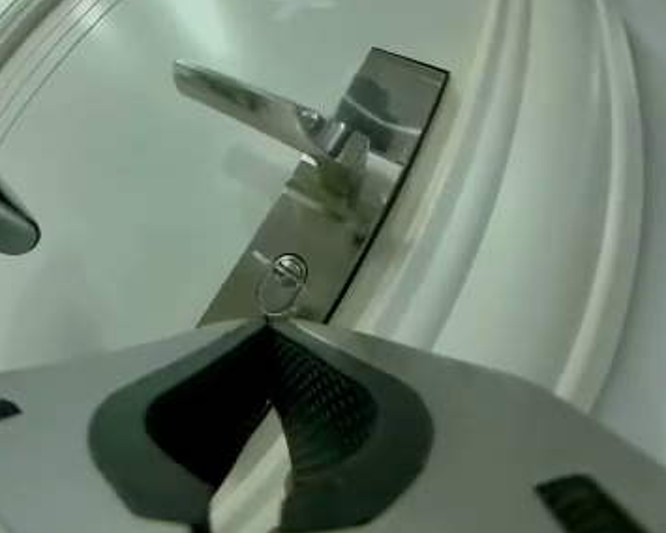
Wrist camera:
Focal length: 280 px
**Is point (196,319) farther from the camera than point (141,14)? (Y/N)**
N.

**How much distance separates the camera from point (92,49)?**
~218 mm.

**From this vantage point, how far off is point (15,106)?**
~212 mm.

